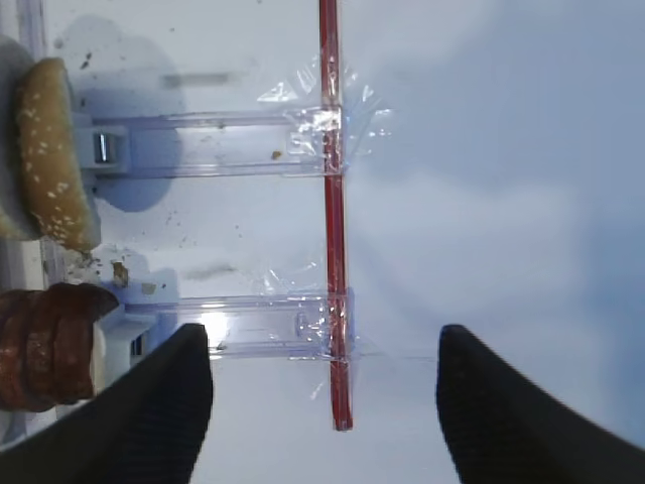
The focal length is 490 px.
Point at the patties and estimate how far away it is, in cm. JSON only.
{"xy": [44, 343], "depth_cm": 23.4}
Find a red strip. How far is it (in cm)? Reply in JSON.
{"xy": [333, 201], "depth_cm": 28.4}
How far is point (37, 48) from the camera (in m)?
0.275
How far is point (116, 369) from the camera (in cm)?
24.9
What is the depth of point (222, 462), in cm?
30.2
